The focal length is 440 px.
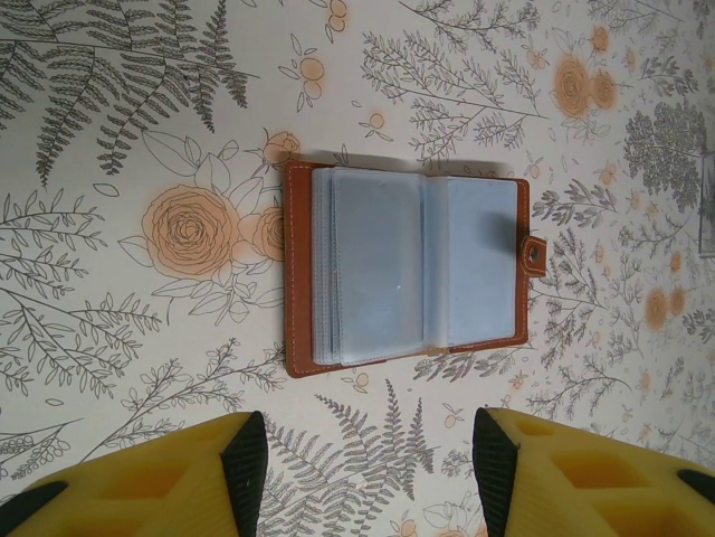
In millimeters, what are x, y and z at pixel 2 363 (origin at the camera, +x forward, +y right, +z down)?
(157, -131, 34)

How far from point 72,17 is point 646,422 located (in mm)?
498

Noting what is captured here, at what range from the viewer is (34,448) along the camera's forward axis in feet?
0.535

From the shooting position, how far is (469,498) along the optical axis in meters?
0.282

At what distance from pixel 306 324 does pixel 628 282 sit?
11.95 inches

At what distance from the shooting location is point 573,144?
32.6 cm

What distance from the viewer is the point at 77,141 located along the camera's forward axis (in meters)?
0.166

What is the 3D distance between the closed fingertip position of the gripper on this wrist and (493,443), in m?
0.026

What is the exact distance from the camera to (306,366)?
0.694ft

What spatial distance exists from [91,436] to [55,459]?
0.52 inches

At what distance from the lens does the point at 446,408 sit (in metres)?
0.269

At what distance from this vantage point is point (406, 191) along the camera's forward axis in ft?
0.748

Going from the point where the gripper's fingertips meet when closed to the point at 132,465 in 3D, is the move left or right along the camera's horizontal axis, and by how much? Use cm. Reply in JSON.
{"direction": "left", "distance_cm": 3.8}

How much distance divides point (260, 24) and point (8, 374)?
17.9 cm

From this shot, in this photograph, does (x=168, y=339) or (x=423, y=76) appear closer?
(x=168, y=339)

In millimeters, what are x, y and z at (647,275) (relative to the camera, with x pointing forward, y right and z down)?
(388, 257, 6)

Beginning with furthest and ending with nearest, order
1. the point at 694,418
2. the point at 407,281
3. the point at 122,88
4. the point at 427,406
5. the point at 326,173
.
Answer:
the point at 694,418 > the point at 427,406 > the point at 407,281 > the point at 326,173 > the point at 122,88

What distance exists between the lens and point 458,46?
26.4 centimetres

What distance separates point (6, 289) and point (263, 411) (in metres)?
0.115

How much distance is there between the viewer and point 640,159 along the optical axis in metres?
0.375

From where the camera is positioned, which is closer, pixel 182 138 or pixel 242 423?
pixel 242 423

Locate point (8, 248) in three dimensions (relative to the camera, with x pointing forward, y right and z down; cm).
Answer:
(15.7, -12.9, -0.7)

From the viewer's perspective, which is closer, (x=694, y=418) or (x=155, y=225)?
(x=155, y=225)

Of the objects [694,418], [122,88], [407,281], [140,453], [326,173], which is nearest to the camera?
[140,453]

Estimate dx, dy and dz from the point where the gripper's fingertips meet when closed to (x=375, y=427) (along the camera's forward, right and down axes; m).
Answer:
(0.149, 0.006, 0.054)

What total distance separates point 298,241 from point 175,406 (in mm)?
91

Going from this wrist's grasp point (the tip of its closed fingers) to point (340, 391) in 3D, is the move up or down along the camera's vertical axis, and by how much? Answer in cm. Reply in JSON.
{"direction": "down", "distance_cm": 3.0}
